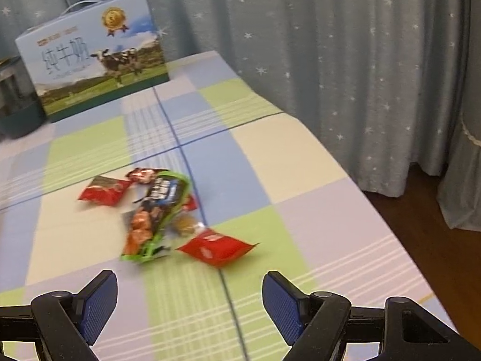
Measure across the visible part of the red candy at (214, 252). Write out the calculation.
True span ≈ 3.0 cm
Endpoints: (210, 264), (221, 234)
Apparent span = sqrt((221 - 210)^2 + (264 - 234)^2) = 32 px
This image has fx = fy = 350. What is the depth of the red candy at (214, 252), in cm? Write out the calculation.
Distance from the camera = focal length * true span / apparent span = 350 * 3.0 / 32 = 32.8 cm
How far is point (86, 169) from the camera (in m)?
0.53
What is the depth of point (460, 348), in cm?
5.5
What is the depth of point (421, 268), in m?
1.04
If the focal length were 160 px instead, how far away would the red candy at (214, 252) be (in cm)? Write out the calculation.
Distance from the camera = focal length * true span / apparent span = 160 * 3.0 / 32 = 15.0 cm
